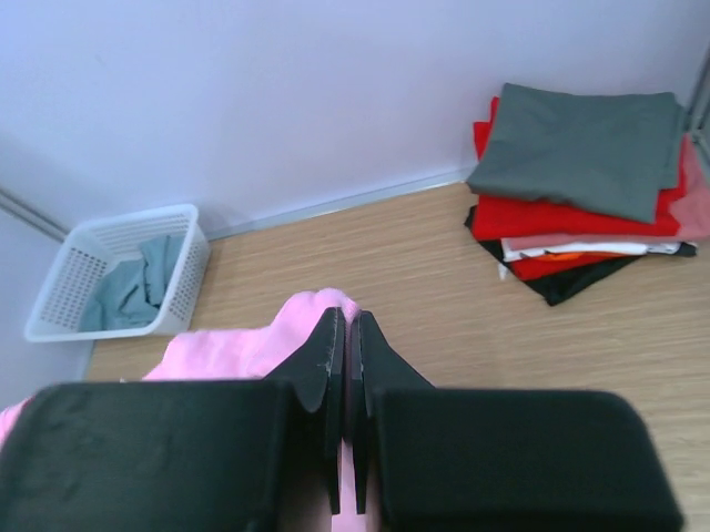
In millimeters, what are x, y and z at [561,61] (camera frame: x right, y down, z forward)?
(286, -285, 600)

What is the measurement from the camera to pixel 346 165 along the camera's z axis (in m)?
0.770

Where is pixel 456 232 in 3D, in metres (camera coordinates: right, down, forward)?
(0.164, -0.055, 0.713)

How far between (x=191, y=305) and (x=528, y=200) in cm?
61.0

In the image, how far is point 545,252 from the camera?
1.877 feet

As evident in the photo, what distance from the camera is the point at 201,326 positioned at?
804 mm

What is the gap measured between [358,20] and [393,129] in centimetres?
18.5

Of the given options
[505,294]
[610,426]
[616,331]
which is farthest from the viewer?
[505,294]

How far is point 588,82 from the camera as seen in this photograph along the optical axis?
0.630 meters

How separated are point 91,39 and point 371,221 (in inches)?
19.20

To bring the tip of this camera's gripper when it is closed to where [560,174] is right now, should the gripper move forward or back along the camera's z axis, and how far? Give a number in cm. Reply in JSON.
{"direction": "forward", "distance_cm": 37.0}

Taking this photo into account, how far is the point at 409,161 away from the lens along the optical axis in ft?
2.495

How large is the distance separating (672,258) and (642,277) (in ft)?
0.154

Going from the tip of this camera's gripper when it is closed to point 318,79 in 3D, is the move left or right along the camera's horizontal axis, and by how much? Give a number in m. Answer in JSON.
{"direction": "left", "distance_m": 0.051}

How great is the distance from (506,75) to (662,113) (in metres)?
0.205

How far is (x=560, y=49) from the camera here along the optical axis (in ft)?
1.920

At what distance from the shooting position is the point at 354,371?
0.296 ft

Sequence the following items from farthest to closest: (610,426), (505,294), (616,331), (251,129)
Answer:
(251,129) → (505,294) → (616,331) → (610,426)

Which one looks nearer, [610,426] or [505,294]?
[610,426]

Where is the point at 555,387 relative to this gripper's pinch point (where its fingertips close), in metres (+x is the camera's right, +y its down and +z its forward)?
(0.255, 0.137, 0.399)

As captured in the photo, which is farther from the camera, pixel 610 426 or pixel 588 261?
pixel 588 261

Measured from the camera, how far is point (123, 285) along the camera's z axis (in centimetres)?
84.7

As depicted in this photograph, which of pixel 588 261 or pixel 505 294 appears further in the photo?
pixel 505 294

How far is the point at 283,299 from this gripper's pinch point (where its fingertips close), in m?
0.633

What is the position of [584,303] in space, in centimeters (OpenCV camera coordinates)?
(30.9, 5.1, 58.7)

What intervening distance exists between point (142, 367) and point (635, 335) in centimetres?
80.1

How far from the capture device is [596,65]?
1.991ft
